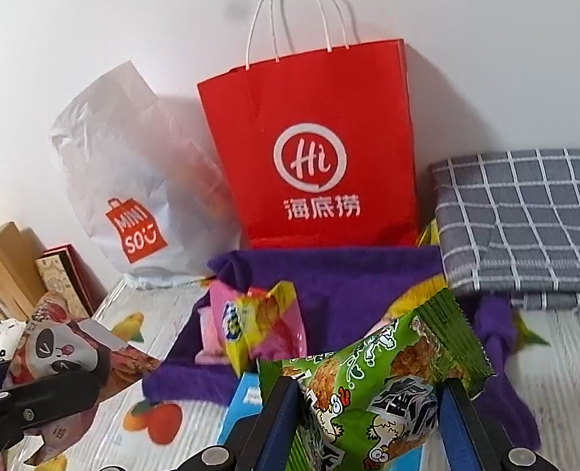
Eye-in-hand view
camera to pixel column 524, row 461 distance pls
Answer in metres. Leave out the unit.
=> 0.056
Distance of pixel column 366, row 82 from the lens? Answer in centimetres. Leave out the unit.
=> 34.8
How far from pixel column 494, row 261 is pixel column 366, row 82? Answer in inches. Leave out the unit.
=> 8.9
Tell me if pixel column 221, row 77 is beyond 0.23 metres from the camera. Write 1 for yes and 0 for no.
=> 1
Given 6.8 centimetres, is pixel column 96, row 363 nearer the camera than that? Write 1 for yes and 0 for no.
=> 0
